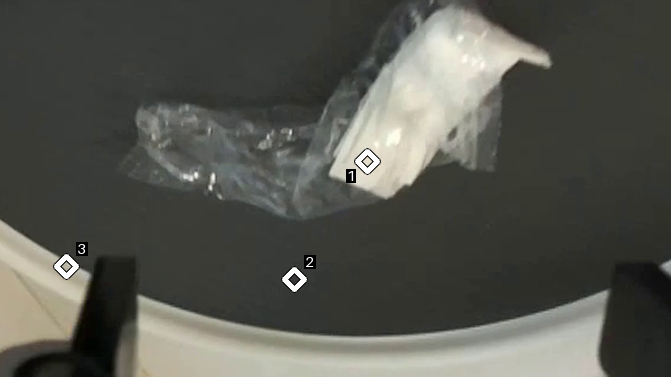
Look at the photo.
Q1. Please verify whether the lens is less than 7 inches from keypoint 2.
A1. No.

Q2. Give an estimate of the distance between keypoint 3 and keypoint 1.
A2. 6.9 inches.

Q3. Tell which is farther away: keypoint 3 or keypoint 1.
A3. Keypoint 3.

